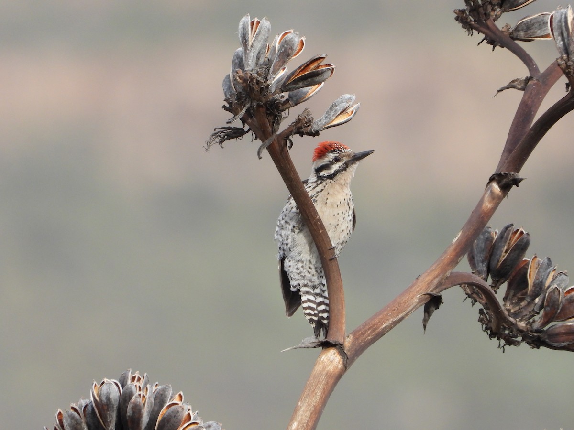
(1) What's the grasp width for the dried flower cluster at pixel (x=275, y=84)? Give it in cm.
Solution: Around 9.5 cm.
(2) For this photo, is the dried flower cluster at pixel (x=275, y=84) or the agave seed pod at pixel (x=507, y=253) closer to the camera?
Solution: The dried flower cluster.
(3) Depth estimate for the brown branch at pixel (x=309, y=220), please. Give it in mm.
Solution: Around 731 mm.
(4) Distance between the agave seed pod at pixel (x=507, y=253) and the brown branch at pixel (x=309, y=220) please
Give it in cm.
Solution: Around 21.7 cm.
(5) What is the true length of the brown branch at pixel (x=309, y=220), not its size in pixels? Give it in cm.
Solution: Around 17.9 cm.
